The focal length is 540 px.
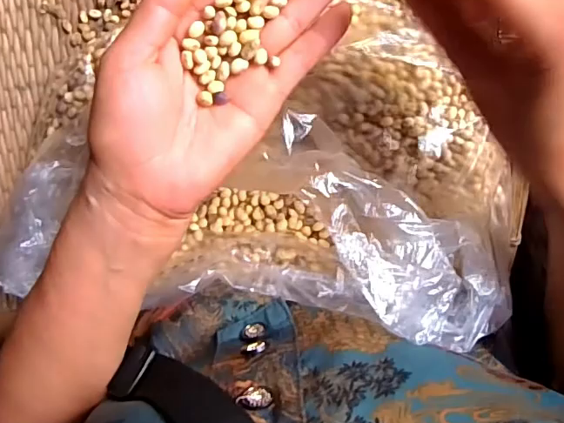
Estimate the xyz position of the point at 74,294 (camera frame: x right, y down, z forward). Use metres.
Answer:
(-0.108, 0.045, 0.265)

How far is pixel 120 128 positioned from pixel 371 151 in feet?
0.533

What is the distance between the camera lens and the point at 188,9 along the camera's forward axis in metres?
0.240

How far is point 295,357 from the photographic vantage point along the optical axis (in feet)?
0.820

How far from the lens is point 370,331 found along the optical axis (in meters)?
0.257

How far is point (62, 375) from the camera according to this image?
0.901ft

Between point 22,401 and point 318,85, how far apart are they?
0.861 feet

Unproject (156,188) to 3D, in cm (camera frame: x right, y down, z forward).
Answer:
(-5.9, -1.0, 24.6)

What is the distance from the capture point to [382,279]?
0.247 meters

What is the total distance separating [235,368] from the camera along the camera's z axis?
25.6 cm

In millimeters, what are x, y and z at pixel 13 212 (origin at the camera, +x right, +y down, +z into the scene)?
(-169, 3, 309)

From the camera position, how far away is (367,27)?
0.324 m

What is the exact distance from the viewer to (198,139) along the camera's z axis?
0.251 m

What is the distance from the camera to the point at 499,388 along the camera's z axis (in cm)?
22.1
